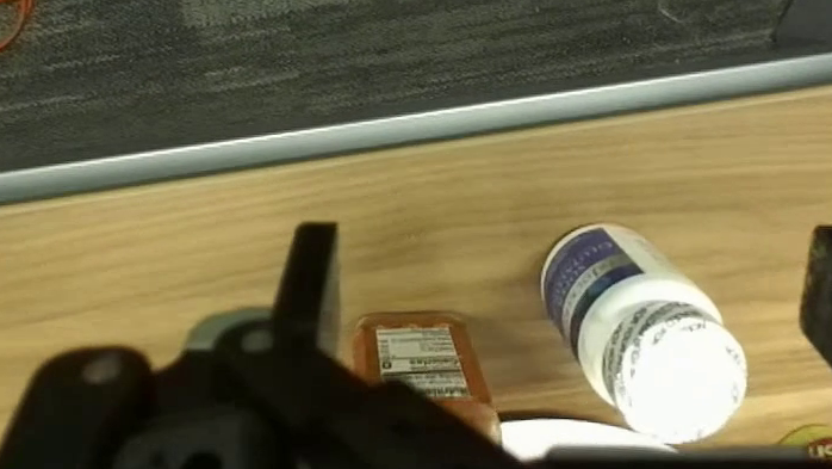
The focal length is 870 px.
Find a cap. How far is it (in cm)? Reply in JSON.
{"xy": [674, 359], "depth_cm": 25.1}
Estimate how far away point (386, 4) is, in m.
1.376
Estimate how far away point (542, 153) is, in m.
0.324
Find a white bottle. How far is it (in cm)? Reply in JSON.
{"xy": [637, 318], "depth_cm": 25.7}
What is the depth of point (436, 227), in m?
0.326
